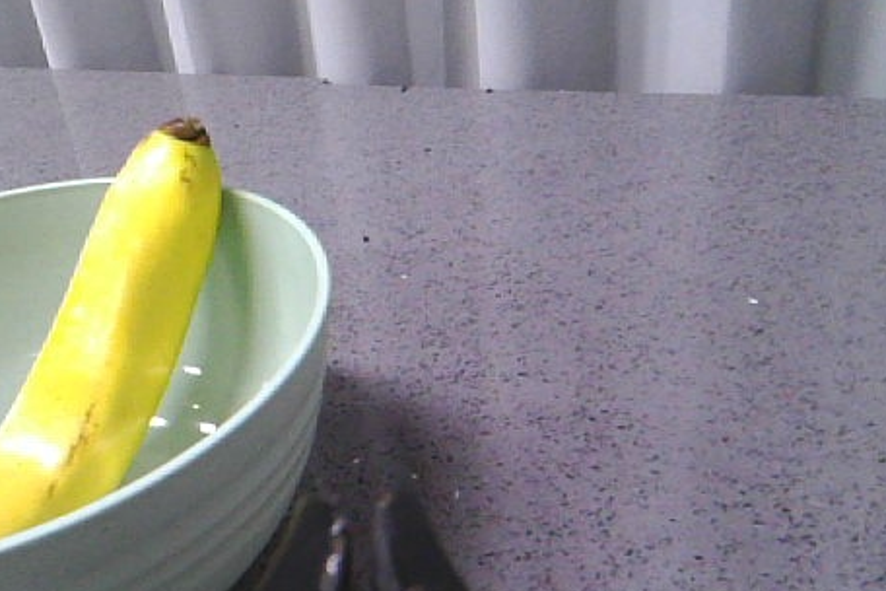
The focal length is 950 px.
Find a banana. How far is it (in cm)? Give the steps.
Position in the image: (63, 448)
Endpoints: (45, 340), (157, 405)
Span in pixels = √((157 − 45)² + (405 − 340)²) = 129 px
Actual span ≈ 4.1 cm
Distance from the camera = focal length × actual span / span in pixels = 950 × 4.1 / 129 = 30.2 cm
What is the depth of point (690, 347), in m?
0.382
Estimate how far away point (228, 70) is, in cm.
77.5
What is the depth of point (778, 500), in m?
0.305
